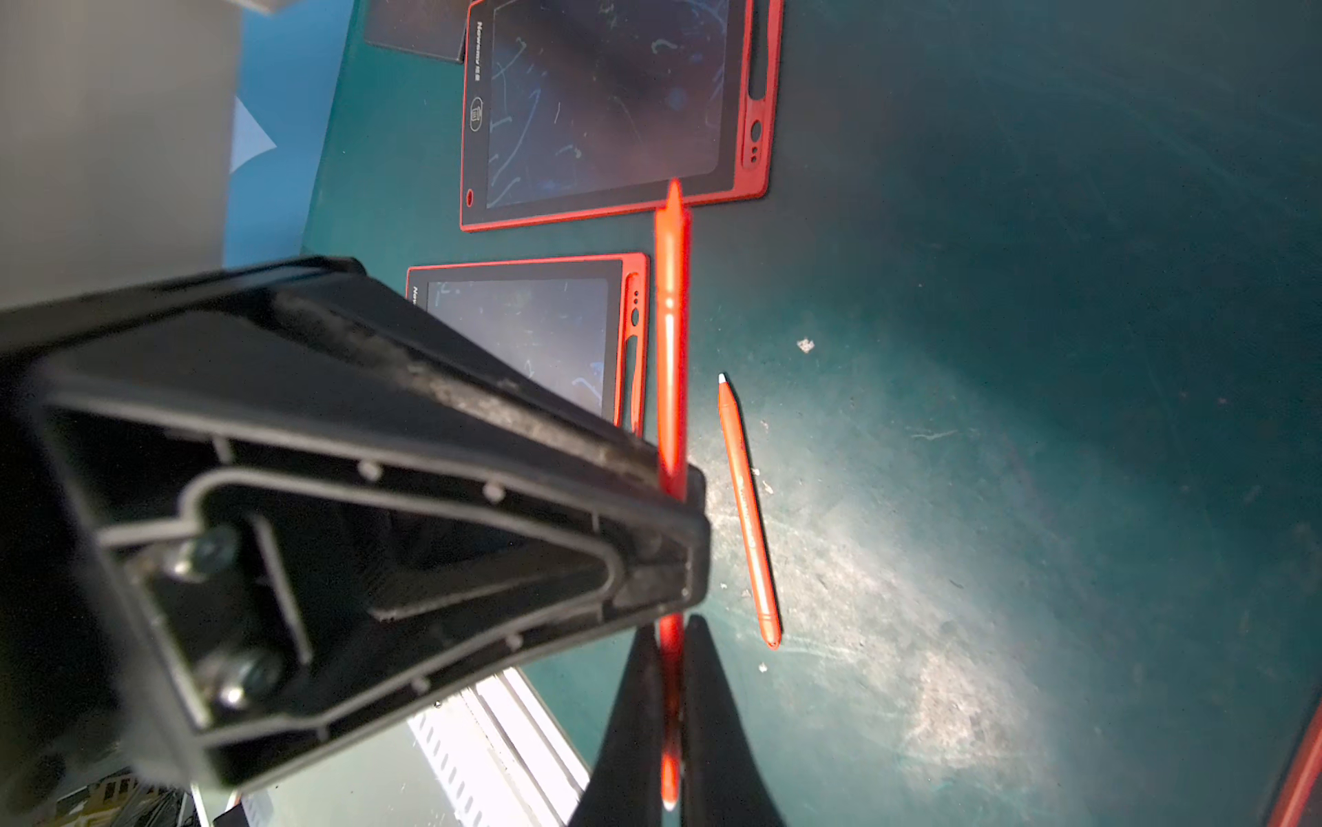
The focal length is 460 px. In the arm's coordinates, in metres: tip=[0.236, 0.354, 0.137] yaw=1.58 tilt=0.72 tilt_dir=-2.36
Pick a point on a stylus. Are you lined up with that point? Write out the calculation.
Stylus: at (672, 337)
Spot straight below the gripper: (816, 521)
Error right in the image ≈ 0.015 m (measured in the arm's xy plane; from this camera angle, the point appears left of the landing spot)
Error up in the image ≈ 0.057 m
Image right, in the arm's axes = (cos(yaw), sin(yaw)) = (cos(1.58), sin(1.58)) = (-0.009, 1.000)
Image up, in the arm's axes = (-sin(yaw), cos(yaw)) = (-1.000, -0.009)
Move = error right × image right + error up × image up = 0.015 × (-0.009, 1.000) + 0.057 × (-1.000, -0.009) = (-0.057, 0.014) m
Target = tip + move = (0.236, 0.354) + (-0.057, 0.014) = (0.179, 0.368) m
Length of the move = √((-0.057)² + 0.014²) = 0.059 m
Lined up (within 0.02 m)? 0.059 ≥ 0.02, so no
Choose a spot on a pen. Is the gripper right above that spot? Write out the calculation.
Pen: at (732, 426)
Spot straight below the gripper: (816, 521)
Error right in the image ≈ -0.038 m
Error up in the image ≈ 0.037 m
Image right, in the arm's axes = (cos(yaw), sin(yaw)) = (cos(1.58), sin(1.58)) = (-0.009, 1.000)
Image up, in the arm's axes = (-sin(yaw), cos(yaw)) = (-1.000, -0.009)
Move = error right × image right + error up × image up = -0.038 × (-0.009, 1.000) + 0.037 × (-1.000, -0.009) = (-0.037, -0.038) m
Target = tip + move = (0.236, 0.354) + (-0.037, -0.038) = (0.199, 0.316) m
Length of the move = √((-0.037)² + (-0.038)²) = 0.053 m
Lined up (within 0.02 m)? 0.053 ≥ 0.02, so no
